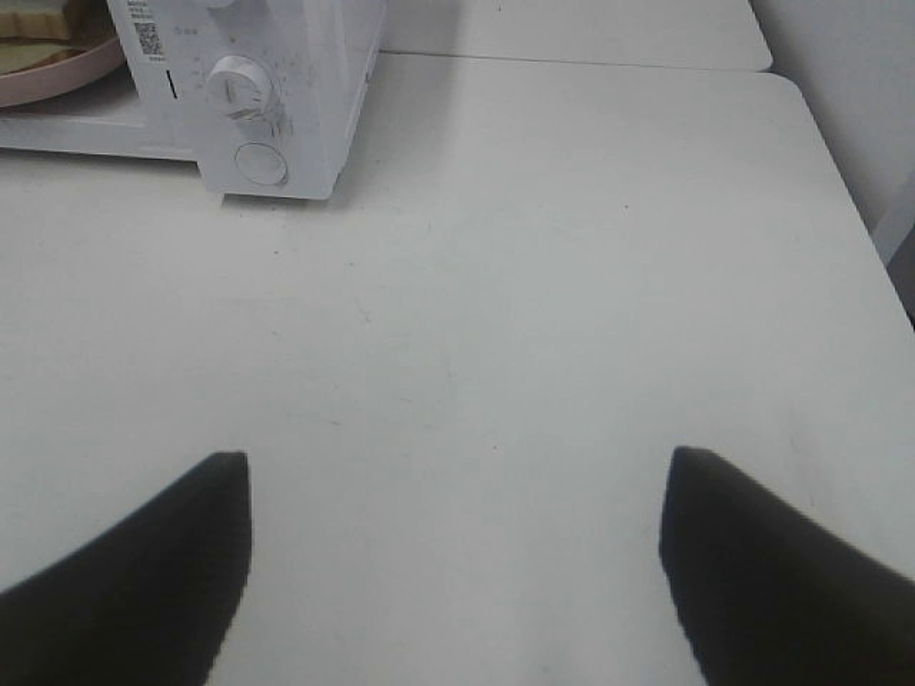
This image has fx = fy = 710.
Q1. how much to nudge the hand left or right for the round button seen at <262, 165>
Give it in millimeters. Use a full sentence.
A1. The left/right displacement of the round button seen at <262, 165> relative to the tool tip is 129 millimeters left.

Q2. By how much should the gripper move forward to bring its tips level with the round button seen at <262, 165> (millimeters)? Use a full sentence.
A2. Projected onto the approach axis, the distance from the fingertips to the round button seen at <262, 165> comes to 413 millimeters.

